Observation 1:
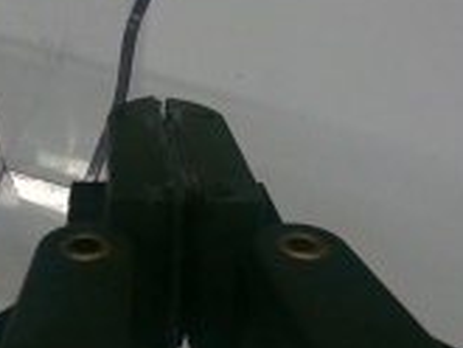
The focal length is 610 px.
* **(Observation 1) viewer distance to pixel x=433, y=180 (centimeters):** 20
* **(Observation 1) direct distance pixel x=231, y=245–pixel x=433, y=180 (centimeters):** 14
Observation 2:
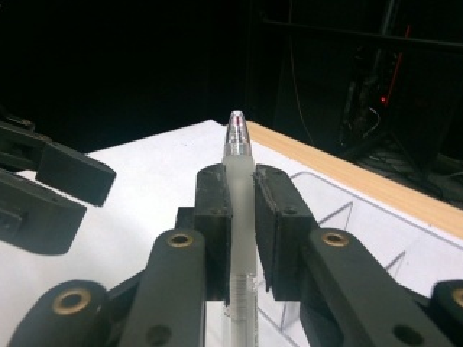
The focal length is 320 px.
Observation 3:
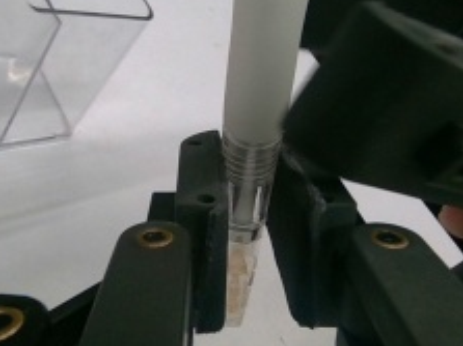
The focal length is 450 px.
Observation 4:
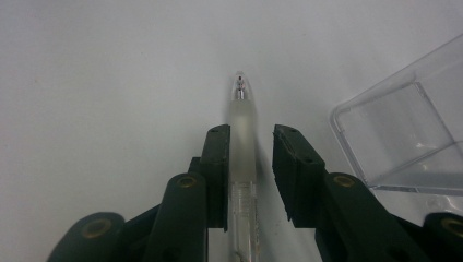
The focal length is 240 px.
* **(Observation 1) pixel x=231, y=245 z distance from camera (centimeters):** 8
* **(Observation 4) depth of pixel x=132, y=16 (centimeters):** 13
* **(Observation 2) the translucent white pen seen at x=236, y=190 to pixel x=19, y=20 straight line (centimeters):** 83
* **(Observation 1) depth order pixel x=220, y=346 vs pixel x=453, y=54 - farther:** pixel x=453, y=54
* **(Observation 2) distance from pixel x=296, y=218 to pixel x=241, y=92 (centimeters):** 135
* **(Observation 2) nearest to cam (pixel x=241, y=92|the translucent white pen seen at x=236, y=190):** translucent white pen seen at x=236, y=190
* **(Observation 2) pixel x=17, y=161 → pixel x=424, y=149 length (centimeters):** 165
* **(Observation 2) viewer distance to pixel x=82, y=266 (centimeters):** 28
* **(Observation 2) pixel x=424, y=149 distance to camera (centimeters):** 148
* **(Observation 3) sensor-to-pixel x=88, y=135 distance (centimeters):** 24
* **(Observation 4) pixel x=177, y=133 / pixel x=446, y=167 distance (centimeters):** 14
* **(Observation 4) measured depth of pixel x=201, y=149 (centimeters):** 12
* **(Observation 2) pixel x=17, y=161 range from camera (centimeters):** 16
